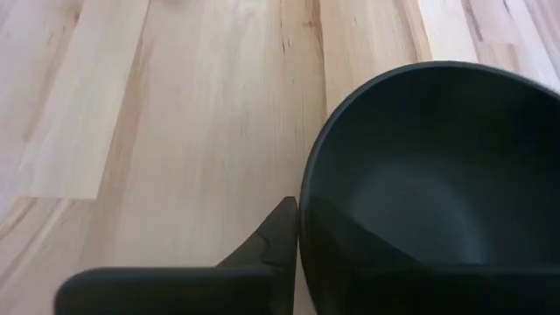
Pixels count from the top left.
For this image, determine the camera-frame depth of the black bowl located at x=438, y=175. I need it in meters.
0.155

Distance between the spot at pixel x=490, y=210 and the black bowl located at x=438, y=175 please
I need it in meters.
0.031

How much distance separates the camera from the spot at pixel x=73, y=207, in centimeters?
15.8

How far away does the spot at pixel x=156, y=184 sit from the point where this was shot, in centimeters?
16.9

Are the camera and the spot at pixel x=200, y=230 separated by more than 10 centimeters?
yes

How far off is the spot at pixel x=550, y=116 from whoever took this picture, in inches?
5.1

